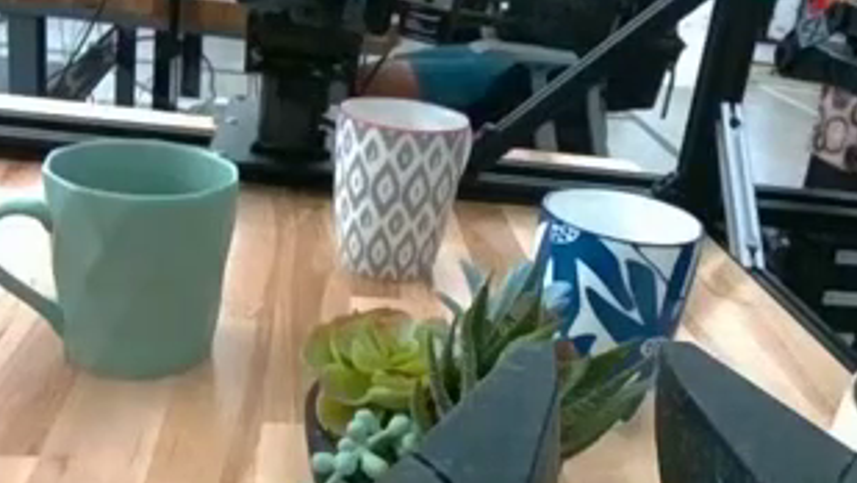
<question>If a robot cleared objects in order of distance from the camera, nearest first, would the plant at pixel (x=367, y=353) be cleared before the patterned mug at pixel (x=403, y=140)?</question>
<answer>yes</answer>
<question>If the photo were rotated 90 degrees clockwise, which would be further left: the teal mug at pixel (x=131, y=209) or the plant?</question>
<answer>the plant</answer>
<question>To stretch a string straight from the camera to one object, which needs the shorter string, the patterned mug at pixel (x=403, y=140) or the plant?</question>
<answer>the plant</answer>
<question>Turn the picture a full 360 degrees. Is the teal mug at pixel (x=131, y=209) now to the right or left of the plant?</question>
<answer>left</answer>
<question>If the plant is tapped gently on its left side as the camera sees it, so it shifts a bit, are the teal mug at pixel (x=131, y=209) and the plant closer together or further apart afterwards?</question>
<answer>further apart</answer>
